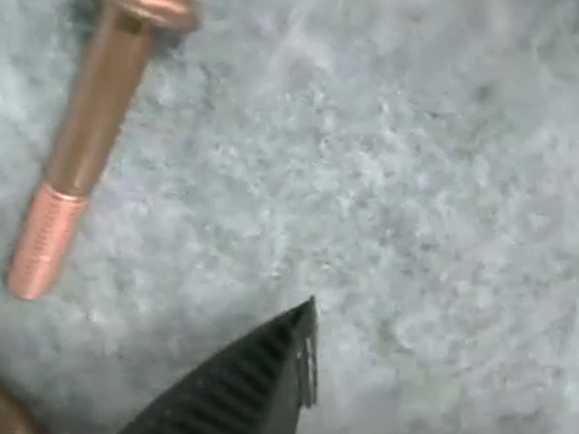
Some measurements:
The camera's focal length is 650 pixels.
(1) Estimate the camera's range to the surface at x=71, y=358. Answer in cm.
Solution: roughly 14.7 cm
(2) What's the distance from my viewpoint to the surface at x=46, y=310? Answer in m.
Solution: roughly 0.142 m
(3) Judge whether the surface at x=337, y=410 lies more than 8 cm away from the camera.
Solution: yes
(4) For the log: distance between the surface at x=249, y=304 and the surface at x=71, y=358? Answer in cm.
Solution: roughly 4.0 cm
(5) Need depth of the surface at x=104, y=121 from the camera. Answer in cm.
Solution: roughly 12.0 cm
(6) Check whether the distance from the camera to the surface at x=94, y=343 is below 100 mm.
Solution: no
